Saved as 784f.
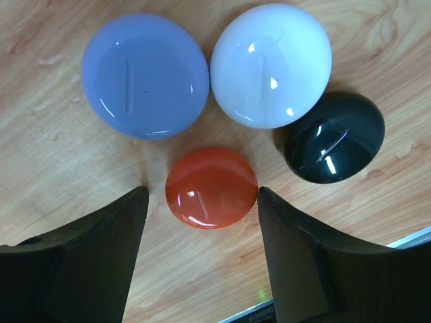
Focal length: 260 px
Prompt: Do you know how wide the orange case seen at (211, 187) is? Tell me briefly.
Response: It measures about 49 millimeters.

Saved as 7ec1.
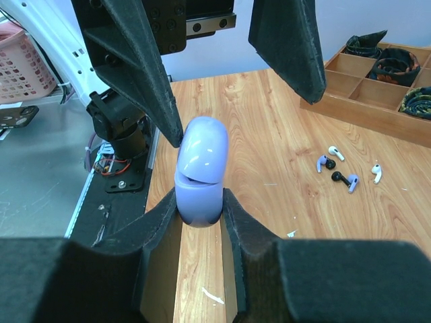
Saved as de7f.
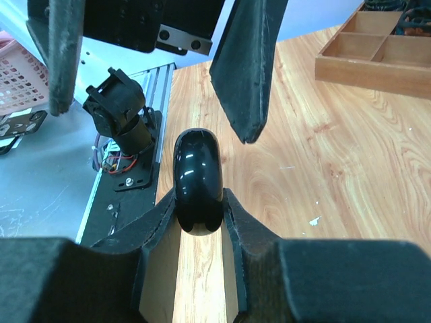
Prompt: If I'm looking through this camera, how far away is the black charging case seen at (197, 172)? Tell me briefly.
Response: Estimated at 102 millimeters.

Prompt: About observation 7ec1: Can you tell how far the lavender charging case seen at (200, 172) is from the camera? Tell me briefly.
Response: About 102 millimeters from the camera.

